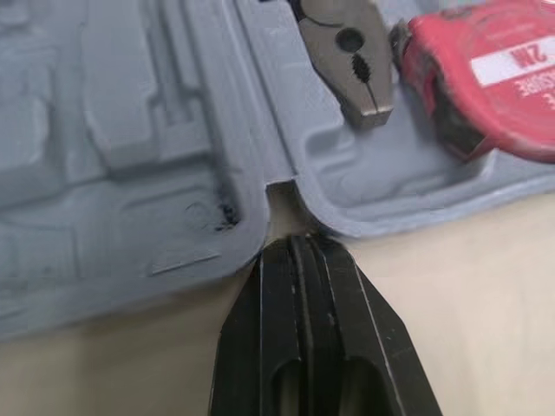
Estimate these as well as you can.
measured depth of the surface at <147, 19> - 4.5 in
farthest of the surface at <499, 290> and the surface at <352, 312> - The surface at <499, 290>
distance camera to the surface at <484, 197> - 3.8 in
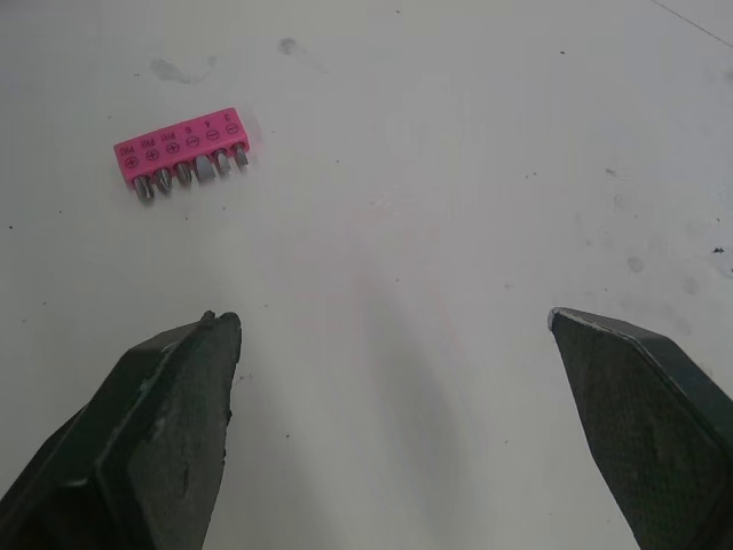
measured depth of the surface at <315, 340> - 6.2 in
farthest of the surface at <607, 262> and the surface at <452, 367> - The surface at <607, 262>
distance camera to the surface at <677, 531> - 2.4 in
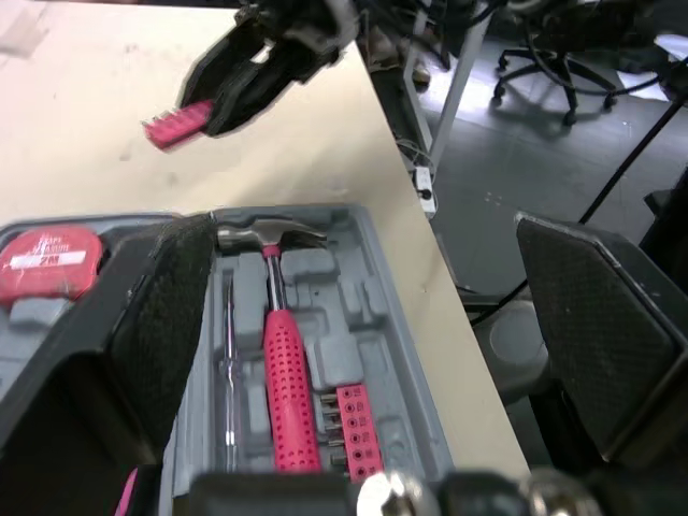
measured depth of the surface at <161, 349> - 2.7 in
farthest of the surface at <296, 29> and the surface at <104, 498> - The surface at <296, 29>
distance camera to the surface at <312, 294> - 11.0 in
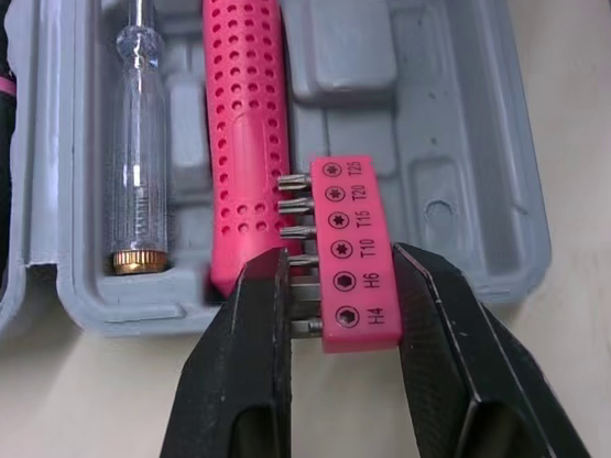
measured depth of the surface at <490, 276> - 4.6 in
farthest of the surface at <59, 399> and the surface at <235, 196> - The surface at <59, 399>
distance camera to the surface at <312, 32> - 4.5 in
